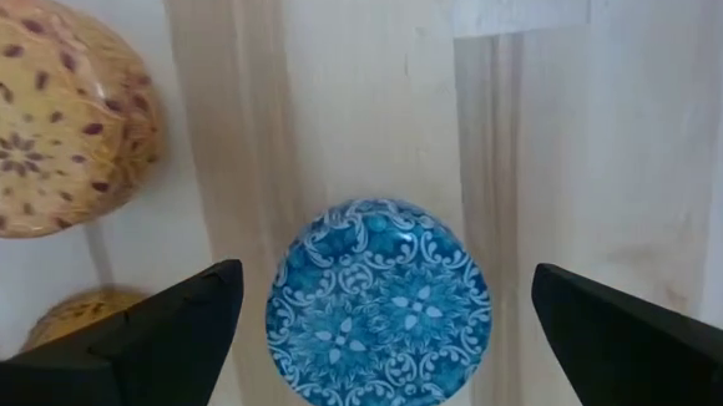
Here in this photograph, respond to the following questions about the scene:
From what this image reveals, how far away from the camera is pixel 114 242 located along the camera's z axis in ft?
0.464

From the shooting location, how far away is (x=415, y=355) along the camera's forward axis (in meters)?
0.110

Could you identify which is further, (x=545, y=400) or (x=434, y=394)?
(x=545, y=400)

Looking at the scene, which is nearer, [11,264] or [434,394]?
[434,394]

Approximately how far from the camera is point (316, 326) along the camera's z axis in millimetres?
106

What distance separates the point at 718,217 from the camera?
0.143m

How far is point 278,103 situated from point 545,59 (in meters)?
0.087

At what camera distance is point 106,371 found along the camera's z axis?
0.055 metres

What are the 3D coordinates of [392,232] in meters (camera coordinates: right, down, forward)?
(0.008, 0.007, 0.102)

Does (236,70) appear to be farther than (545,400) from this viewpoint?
No

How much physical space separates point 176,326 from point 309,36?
0.313ft

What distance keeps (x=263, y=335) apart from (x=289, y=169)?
0.064 meters

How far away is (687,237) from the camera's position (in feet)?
0.475

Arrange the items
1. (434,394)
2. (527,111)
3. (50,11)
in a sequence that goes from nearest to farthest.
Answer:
(50,11)
(434,394)
(527,111)

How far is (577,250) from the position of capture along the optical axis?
14.5 centimetres

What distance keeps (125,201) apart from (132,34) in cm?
5.5

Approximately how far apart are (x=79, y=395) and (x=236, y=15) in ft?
0.371

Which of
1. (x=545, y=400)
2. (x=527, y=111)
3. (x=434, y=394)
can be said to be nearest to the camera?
(x=434, y=394)

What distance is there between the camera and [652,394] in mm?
71

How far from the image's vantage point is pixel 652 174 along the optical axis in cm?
14.0

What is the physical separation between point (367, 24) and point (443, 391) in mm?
112

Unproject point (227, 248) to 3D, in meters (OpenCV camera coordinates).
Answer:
(-0.048, 0.016, 0.143)

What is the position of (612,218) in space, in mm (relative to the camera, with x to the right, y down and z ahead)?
(88, 5, 143)
